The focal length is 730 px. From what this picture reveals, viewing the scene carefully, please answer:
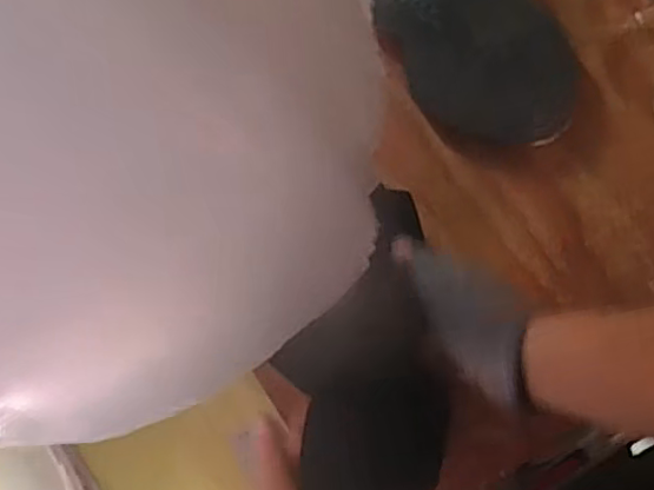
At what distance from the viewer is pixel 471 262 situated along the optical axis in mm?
518

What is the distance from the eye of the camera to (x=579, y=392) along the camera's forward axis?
33.0 cm

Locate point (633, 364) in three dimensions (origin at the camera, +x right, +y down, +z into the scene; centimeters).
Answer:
(13.7, 5.3, 31.1)

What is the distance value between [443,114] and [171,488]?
351 millimetres

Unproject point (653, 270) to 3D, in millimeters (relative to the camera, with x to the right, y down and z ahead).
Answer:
(226, 17, 486)

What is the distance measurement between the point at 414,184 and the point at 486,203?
2.13 inches

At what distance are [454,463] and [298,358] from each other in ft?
0.656

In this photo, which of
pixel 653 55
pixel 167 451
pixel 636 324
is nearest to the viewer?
pixel 636 324

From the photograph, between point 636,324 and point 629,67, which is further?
point 629,67

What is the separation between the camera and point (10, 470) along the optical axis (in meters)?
0.599

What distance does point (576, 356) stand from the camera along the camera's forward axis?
1.073 ft

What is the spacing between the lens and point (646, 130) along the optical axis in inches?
19.23

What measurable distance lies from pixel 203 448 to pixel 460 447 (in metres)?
0.197

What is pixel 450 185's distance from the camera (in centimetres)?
52.3

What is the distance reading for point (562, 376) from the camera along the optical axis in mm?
333

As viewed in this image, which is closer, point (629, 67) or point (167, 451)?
point (629, 67)

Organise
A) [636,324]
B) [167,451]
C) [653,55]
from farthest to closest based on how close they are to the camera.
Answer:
1. [167,451]
2. [653,55]
3. [636,324]

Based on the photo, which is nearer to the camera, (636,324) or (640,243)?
(636,324)

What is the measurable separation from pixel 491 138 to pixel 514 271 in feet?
0.312

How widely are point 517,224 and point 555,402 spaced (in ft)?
0.638

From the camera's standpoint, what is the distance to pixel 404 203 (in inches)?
20.84

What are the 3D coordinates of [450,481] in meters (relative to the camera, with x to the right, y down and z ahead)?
(0.091, 0.175, 0.525)

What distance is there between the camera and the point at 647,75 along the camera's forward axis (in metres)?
0.484
